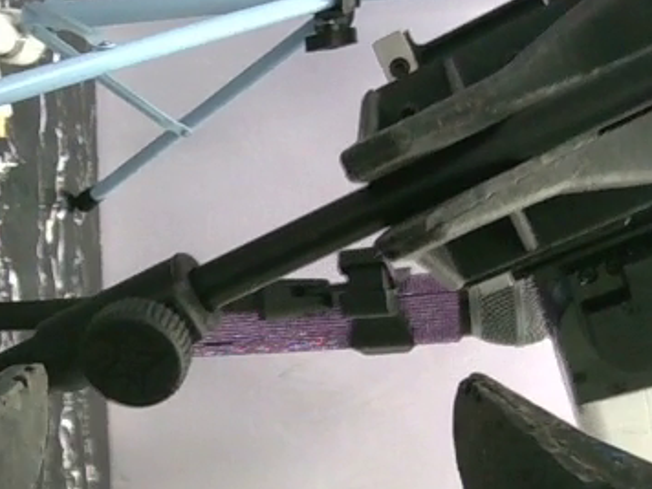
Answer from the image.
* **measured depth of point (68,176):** 70.5cm.
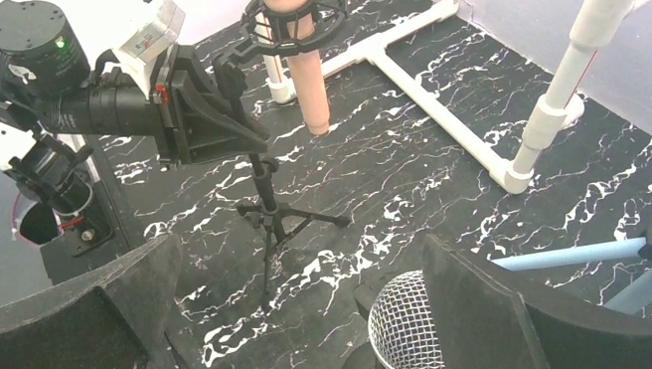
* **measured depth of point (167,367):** 53.6cm.
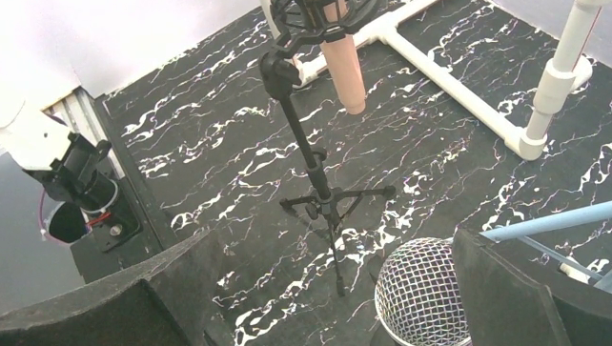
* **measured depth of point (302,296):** 54.8cm.
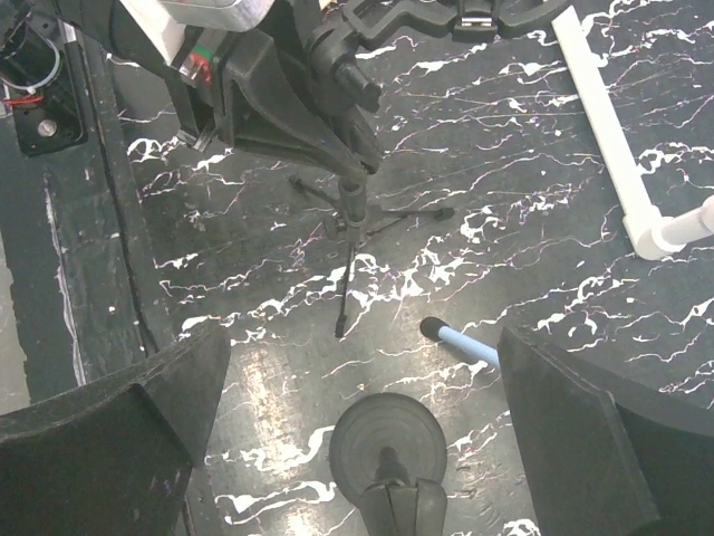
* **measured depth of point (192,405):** 12.0cm.
